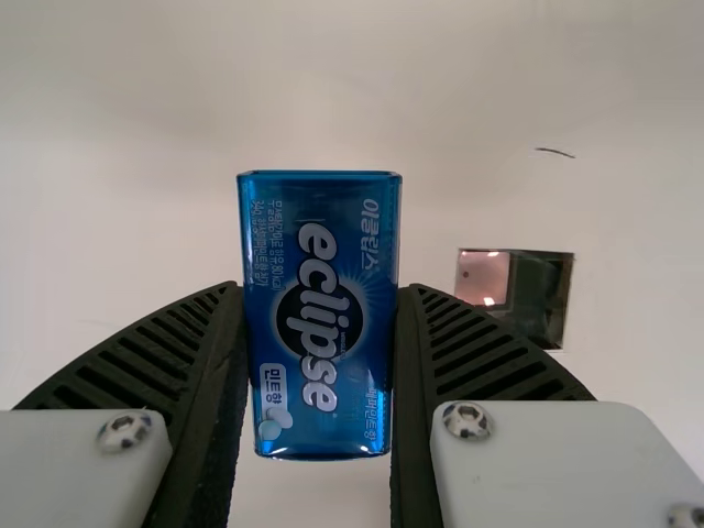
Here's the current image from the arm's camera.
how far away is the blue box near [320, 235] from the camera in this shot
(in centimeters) about 10.4 centimeters
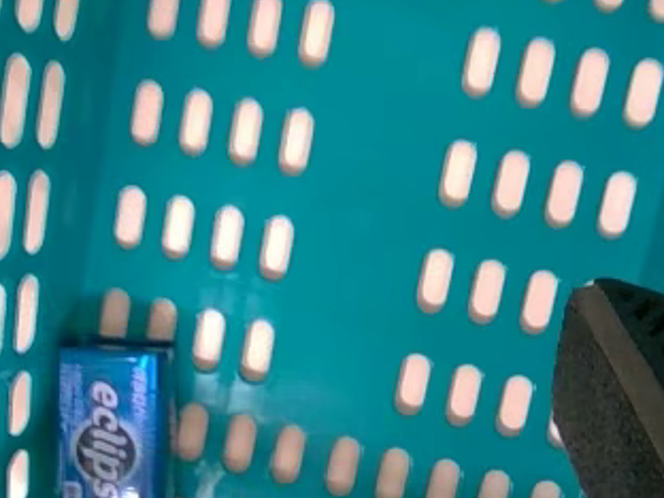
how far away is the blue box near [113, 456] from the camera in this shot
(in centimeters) about 28.4 centimeters
